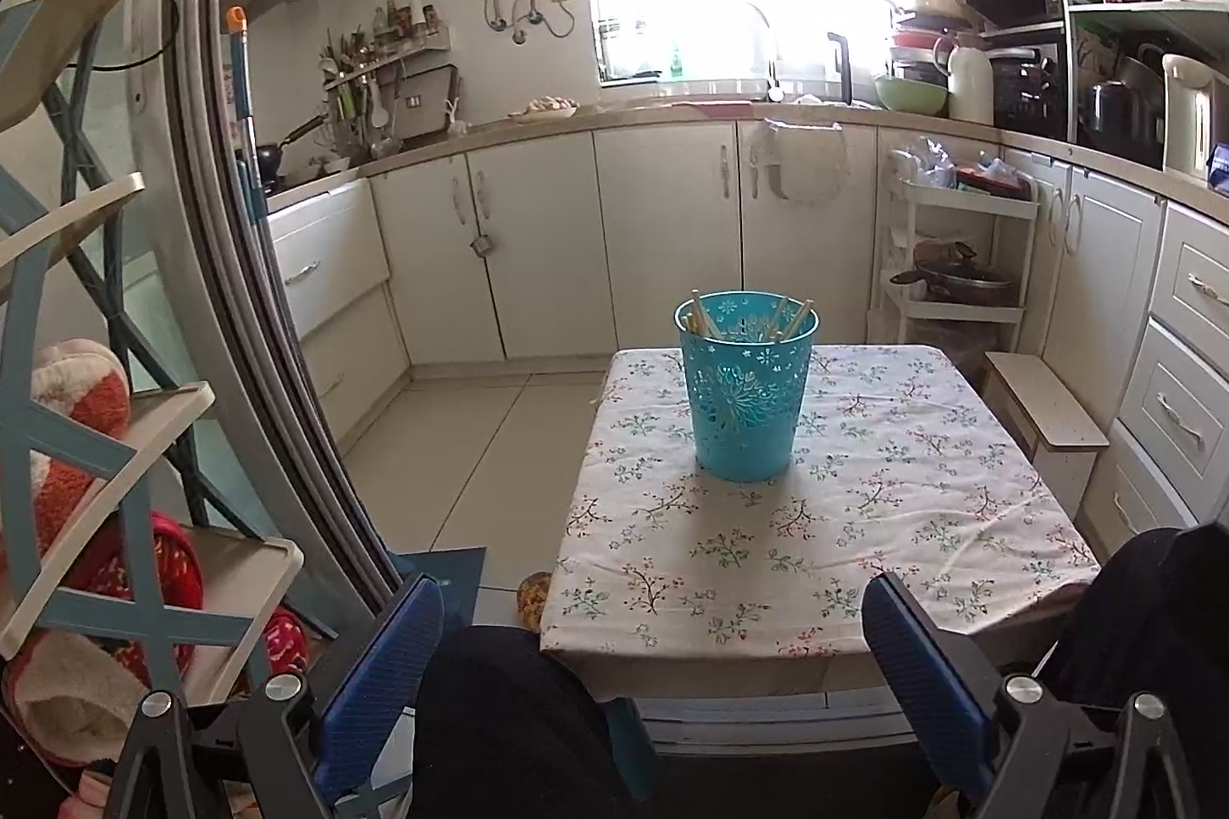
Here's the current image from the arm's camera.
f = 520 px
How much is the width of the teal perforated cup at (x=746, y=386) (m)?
Best guess: 0.110 meters.
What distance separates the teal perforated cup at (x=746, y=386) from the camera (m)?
0.446 meters, roughly.
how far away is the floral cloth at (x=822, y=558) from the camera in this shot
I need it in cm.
It's about 41.8 centimeters away.
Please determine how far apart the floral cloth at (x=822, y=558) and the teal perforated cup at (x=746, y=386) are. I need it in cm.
roughly 16.3 centimeters
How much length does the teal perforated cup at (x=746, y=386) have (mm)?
My estimate is 199 millimeters.
